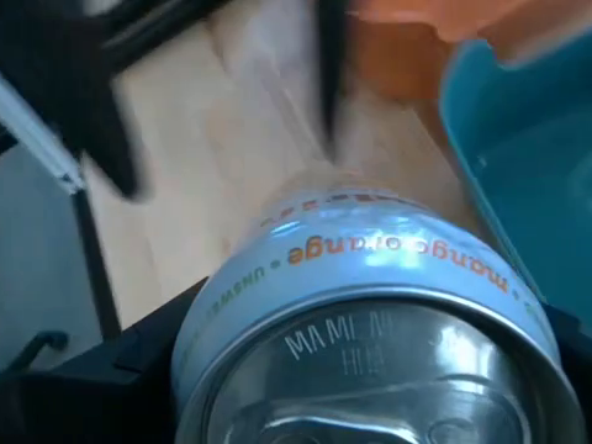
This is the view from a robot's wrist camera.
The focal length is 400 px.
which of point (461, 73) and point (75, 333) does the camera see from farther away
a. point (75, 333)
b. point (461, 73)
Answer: a. point (75, 333)
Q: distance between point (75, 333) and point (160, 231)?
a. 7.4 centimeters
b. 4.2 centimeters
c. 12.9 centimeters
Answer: c. 12.9 centimeters
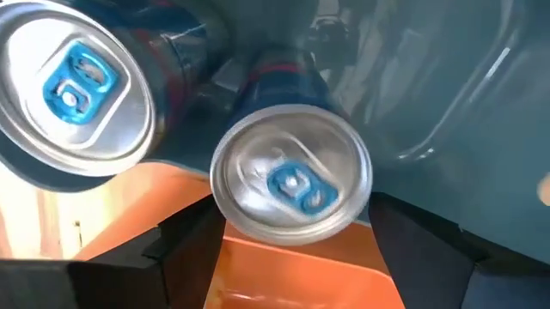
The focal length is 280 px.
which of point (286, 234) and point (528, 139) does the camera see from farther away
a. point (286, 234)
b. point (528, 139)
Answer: b. point (528, 139)
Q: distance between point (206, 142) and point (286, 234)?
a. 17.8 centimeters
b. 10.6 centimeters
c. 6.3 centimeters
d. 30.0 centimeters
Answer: b. 10.6 centimeters
